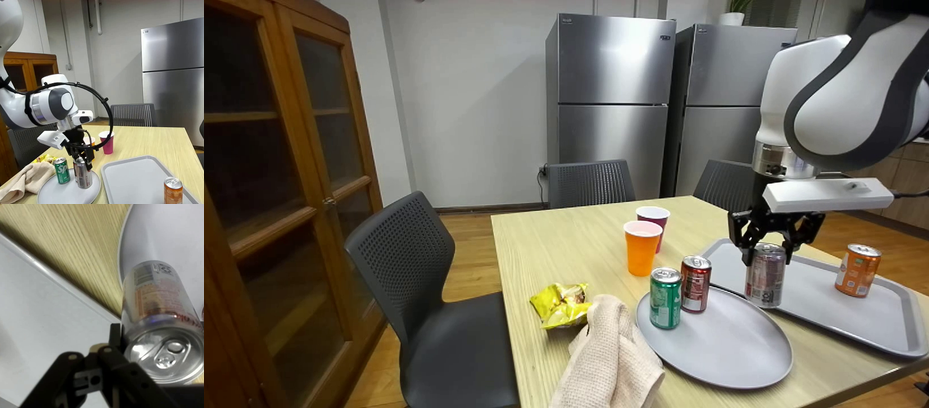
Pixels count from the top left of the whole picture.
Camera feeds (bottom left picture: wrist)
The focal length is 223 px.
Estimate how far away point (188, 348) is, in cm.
13.6
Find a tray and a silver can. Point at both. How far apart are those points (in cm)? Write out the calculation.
Tray: pixel (19, 289), depth ~ 31.4 cm
Silver can: pixel (160, 292), depth ~ 15.7 cm
Difference in the image plane ~ 16.9 cm
Depth difference = 31.4 - 15.7 = 15.7 cm
Distance = sqrt(difference in the image plane**2 + depth difference**2) = sqrt(16.9**2 + 15.7**2) = 23.1 cm
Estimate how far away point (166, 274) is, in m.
0.18
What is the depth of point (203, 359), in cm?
14.0
